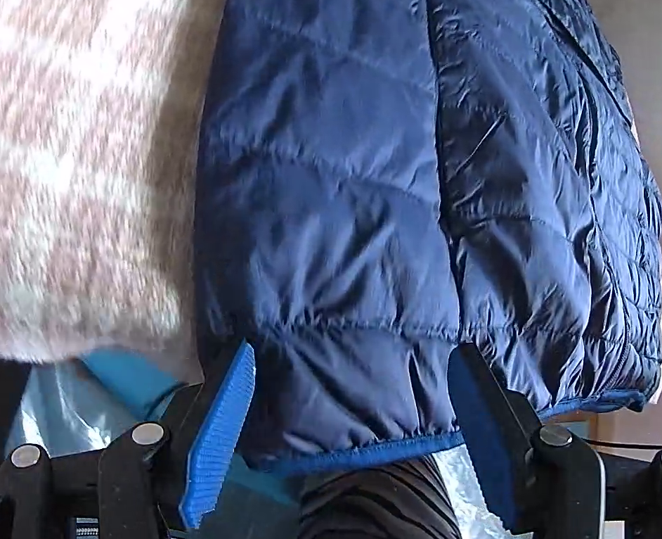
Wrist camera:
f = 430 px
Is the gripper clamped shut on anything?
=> No, its jaws are apart
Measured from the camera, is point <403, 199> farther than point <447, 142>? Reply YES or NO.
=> NO
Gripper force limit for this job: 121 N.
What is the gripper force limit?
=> 121 N
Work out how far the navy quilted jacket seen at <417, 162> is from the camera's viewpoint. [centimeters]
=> 18.7 centimetres
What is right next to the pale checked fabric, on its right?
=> A navy quilted garment
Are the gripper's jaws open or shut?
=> The gripper's jaws are open.
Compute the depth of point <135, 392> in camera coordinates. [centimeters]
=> 40.6 centimetres
